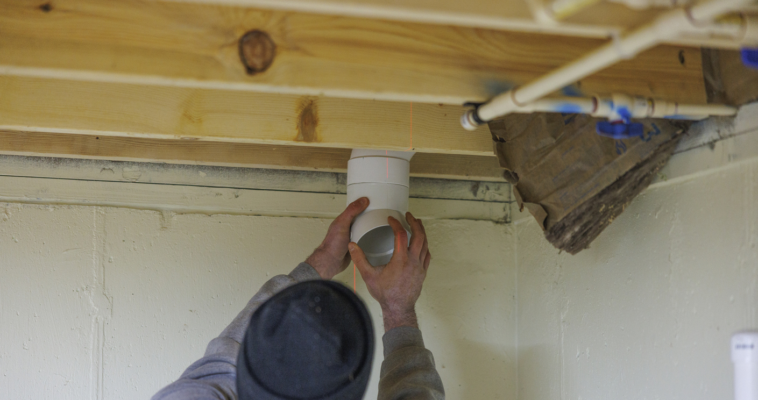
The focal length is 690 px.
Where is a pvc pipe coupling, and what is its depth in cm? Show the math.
Pixel: (382, 198)
Edges: (376, 265), (381, 150)
Size in pixels = sqrt((381 - 376)^2 + (265 - 150)^2) = 115 px
True size: about 20.5 cm
Distance from the camera = focal length * true size / size in pixels = 690 * 20.5 / 115 = 123.0 cm
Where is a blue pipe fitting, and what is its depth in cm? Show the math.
Pixel: (619, 129)
Edges: (595, 129), (644, 130)
Size in pixels = sqrt((644 - 595)^2 + (130 - 129)^2) = 49 px
True size: about 6.0 cm
Distance from the camera = focal length * true size / size in pixels = 690 * 6.0 / 49 = 84.5 cm
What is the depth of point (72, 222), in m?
1.318
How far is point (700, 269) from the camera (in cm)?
91.0
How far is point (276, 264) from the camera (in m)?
1.376
